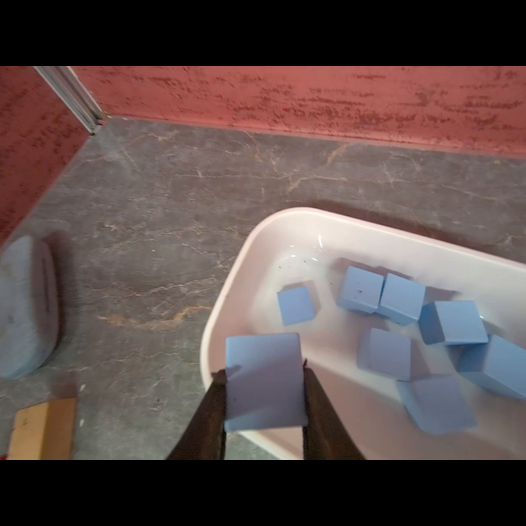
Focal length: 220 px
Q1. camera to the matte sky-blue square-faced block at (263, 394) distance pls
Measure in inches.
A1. around 3.2in

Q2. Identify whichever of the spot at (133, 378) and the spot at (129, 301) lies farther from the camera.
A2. the spot at (129, 301)

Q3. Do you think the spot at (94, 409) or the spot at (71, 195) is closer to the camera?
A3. the spot at (94, 409)

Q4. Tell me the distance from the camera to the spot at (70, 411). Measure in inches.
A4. around 8.3in

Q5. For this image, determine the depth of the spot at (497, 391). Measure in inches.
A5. around 6.6in

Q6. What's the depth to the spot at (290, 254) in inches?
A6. around 9.4in

